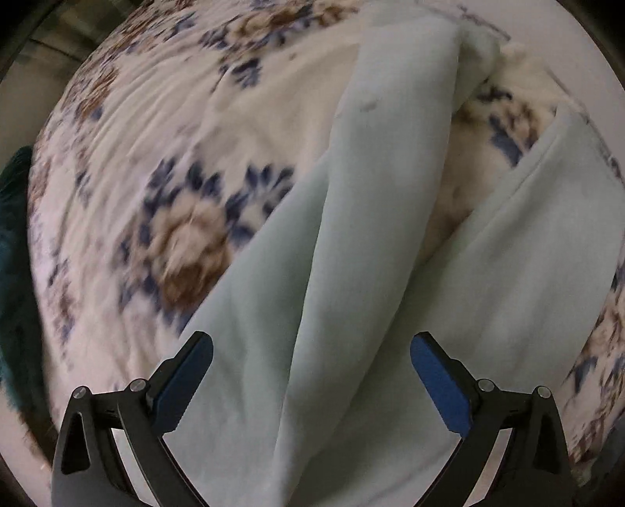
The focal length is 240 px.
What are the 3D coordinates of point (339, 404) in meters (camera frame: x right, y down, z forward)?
(0.015, 0.078, 0.120)

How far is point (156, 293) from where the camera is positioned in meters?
0.198

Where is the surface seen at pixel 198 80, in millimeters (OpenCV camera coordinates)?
(-129, -208, 187)

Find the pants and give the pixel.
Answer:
(313, 312)

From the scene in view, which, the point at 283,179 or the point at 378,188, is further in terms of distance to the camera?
the point at 283,179

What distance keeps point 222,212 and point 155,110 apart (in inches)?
7.32

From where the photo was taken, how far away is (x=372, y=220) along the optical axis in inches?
4.33

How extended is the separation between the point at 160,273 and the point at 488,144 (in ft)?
0.995

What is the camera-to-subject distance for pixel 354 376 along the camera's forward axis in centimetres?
11.8

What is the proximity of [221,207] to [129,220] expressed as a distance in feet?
0.420

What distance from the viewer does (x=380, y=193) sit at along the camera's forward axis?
109 millimetres

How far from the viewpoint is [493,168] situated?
13.0cm

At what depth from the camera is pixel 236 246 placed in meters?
0.181

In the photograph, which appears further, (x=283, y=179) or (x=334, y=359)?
(x=283, y=179)

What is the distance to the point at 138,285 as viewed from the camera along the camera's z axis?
0.203m

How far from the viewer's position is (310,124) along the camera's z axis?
0.550 ft

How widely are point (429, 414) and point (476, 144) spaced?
0.194 metres

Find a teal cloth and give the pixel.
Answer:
(16, 234)
